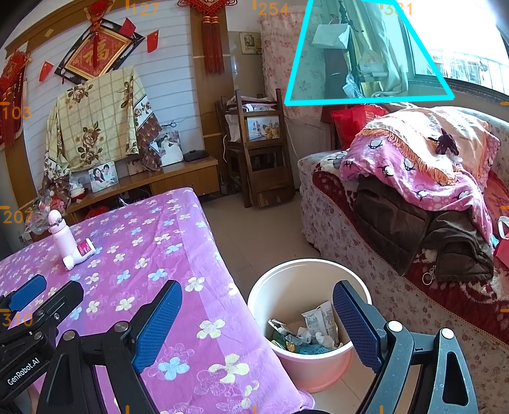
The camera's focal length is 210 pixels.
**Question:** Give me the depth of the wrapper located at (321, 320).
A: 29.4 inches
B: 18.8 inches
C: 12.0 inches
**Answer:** B: 18.8 inches

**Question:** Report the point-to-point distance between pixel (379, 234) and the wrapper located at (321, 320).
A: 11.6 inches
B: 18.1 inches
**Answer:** A: 11.6 inches

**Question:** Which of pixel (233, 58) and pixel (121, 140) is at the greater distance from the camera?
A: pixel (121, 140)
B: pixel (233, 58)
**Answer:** B: pixel (233, 58)

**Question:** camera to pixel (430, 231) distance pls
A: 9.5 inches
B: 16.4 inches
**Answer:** B: 16.4 inches

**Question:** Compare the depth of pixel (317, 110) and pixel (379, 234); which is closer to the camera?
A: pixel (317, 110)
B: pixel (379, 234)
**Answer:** B: pixel (379, 234)

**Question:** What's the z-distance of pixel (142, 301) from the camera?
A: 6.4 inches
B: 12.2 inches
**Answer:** B: 12.2 inches

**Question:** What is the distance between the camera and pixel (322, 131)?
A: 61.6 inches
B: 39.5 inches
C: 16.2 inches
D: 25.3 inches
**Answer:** A: 61.6 inches

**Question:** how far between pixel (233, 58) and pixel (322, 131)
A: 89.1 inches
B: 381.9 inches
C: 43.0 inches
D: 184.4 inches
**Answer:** C: 43.0 inches

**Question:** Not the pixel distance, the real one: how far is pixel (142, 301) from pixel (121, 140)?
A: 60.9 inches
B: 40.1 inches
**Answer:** A: 60.9 inches

